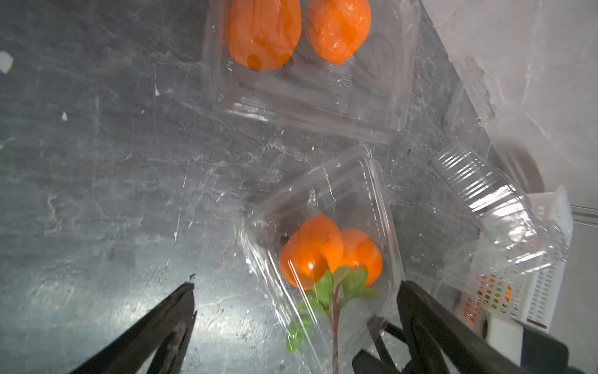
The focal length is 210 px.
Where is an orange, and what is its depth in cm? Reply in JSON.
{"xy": [264, 29], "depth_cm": 14.0}
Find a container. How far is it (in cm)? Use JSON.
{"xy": [349, 99], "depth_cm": 24.5}
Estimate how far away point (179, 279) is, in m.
0.173
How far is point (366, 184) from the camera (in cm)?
27.5
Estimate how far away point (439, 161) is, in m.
0.326
